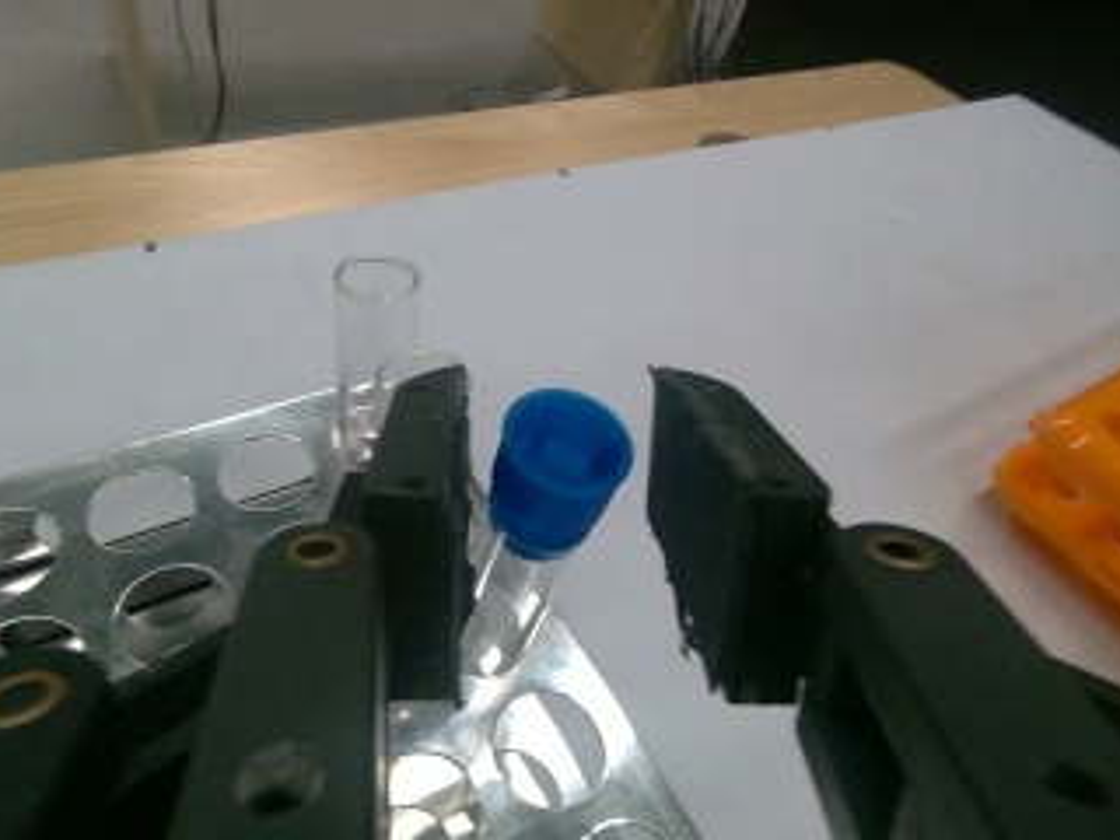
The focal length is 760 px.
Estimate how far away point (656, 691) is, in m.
0.208
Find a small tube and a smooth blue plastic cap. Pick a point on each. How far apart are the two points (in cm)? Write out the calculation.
Small tube: at (376, 281), depth ≈ 13.5 cm
Smooth blue plastic cap: at (561, 463), depth ≈ 8.4 cm
Gap across the image ≈ 4.0 cm
Depth gap = 13.5 − 8.4 = 5.1 cm
Total distance = √(gap across the image² + depth gap²) = √(4.0² + 5.1²) = 6.5 cm
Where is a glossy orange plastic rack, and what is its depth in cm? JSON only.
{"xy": [1114, 477], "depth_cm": 22.4}
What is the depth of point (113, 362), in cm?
26.0
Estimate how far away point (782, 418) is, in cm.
28.8
